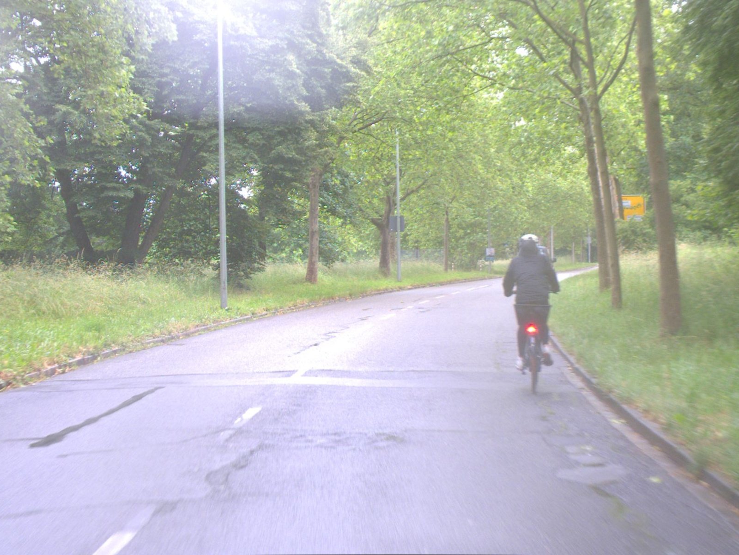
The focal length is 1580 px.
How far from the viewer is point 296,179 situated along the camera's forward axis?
5021 centimetres

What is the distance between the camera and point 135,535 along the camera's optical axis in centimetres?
895

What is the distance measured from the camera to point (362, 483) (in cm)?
1094

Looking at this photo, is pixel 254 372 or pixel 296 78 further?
pixel 296 78

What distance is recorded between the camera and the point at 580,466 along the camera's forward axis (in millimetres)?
11968

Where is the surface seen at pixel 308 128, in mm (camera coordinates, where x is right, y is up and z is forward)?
(-1923, 4636, 49731)

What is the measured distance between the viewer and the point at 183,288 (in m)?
45.6

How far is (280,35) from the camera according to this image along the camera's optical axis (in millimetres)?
49289

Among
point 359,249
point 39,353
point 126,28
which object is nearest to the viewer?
point 39,353

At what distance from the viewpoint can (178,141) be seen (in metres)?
52.7

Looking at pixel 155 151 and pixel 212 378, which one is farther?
pixel 155 151

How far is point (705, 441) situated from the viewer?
1189cm

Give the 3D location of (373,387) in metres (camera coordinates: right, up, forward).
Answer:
(0.05, -1.27, 18.41)

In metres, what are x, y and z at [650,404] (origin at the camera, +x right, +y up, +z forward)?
(2.64, -1.19, 14.87)

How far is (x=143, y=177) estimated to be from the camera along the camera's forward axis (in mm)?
48369

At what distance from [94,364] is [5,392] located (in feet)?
14.5

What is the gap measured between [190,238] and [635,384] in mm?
41333

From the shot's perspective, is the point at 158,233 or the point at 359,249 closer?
the point at 158,233

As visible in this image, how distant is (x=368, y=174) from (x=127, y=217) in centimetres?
2253

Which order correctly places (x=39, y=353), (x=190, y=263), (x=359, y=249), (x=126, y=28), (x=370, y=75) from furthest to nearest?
(x=359, y=249) > (x=190, y=263) > (x=370, y=75) > (x=126, y=28) > (x=39, y=353)

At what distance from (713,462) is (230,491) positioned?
10.9 ft

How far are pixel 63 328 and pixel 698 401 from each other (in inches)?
608

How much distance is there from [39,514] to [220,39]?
39026 millimetres
